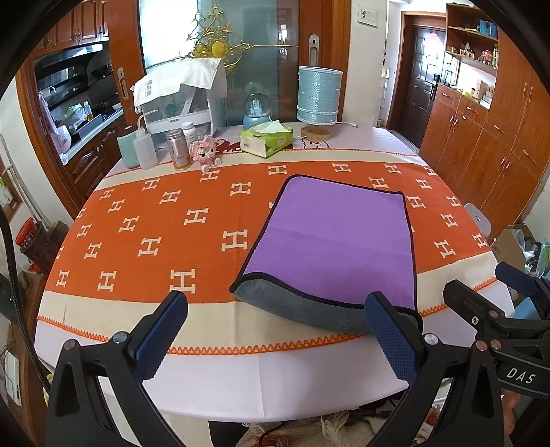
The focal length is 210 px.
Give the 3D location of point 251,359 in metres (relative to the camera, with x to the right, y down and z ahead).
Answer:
(-0.029, 0.166, 0.243)

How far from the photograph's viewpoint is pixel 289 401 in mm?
204

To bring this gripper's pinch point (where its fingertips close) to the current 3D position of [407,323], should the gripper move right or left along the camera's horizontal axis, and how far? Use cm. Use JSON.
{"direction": "right", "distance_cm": 6.1}

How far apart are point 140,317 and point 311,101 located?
67.8 cm

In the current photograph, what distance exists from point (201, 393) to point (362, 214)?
16.72 inches

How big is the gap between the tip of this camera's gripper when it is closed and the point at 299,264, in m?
0.211

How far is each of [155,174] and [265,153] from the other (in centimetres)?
33.1

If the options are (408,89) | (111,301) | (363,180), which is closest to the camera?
(111,301)

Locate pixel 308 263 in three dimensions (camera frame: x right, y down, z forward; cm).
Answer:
(5.6, 4.9, 33.7)

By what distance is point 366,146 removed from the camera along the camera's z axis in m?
0.637

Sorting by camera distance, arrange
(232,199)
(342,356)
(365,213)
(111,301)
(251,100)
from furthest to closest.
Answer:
(251,100) → (232,199) → (365,213) → (111,301) → (342,356)

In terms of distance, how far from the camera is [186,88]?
0.509 metres

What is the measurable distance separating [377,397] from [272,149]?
59.9cm

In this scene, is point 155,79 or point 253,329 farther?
point 155,79

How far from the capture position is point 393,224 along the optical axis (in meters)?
0.390

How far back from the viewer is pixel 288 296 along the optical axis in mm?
287

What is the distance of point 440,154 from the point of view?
1534mm

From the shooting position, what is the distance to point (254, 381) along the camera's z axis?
0.223 m

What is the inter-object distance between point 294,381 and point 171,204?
1.411 feet

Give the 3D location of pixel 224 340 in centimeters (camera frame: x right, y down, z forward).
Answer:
(-6.8, 14.7, 26.0)

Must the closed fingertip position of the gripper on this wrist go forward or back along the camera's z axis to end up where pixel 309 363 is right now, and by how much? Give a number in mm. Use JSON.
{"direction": "forward", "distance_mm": 107}

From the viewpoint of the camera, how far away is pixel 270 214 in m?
0.412

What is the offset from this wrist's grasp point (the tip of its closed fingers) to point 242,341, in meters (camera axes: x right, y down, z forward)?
(-0.041, 0.113, 0.129)

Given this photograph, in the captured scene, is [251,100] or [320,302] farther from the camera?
[251,100]

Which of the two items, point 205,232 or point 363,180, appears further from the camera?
point 363,180

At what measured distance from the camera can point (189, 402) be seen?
197 millimetres

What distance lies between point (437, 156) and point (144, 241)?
2.434 m
